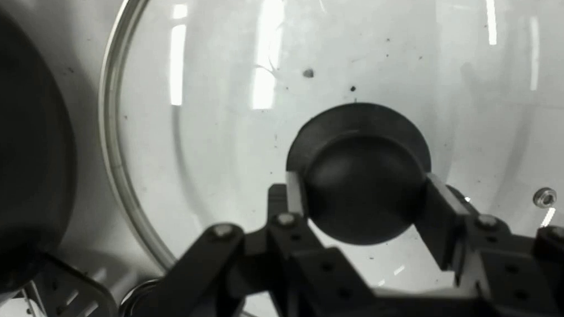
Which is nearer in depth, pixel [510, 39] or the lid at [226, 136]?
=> pixel [510, 39]
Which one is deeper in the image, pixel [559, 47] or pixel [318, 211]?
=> pixel [559, 47]
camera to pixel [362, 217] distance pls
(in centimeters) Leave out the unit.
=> 15.1
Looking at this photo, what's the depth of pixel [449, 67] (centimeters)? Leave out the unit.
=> 22.4
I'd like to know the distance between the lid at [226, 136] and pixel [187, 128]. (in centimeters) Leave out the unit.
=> 2.6
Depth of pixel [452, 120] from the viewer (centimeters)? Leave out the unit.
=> 23.2
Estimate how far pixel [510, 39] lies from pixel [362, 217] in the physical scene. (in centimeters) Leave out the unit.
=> 14.1
